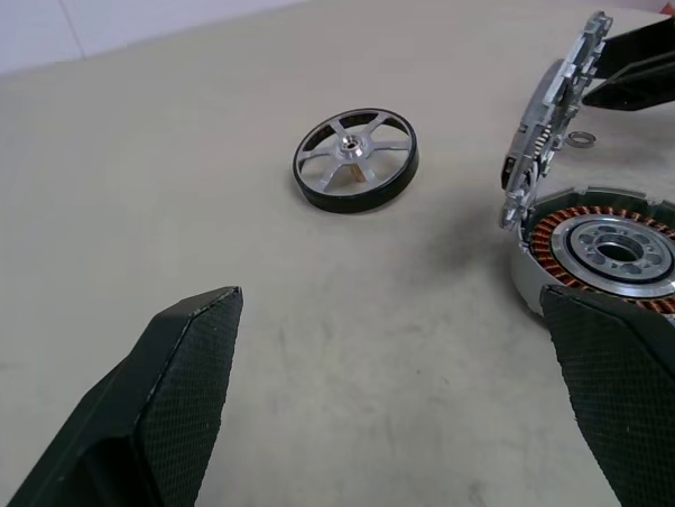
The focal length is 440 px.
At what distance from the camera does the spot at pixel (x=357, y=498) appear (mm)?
142 mm
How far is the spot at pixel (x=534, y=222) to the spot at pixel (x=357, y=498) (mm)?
147 mm
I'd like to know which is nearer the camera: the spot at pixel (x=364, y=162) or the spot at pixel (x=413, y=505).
the spot at pixel (x=413, y=505)
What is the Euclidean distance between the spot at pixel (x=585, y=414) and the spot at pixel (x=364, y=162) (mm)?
197 mm
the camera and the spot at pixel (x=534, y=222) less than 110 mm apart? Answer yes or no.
no
